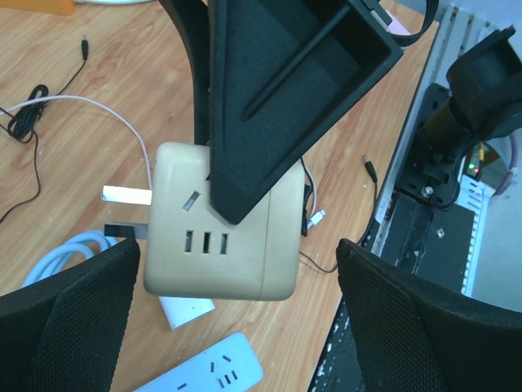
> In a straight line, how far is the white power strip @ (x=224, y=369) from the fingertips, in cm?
18.8 cm
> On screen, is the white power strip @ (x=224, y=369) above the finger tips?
no
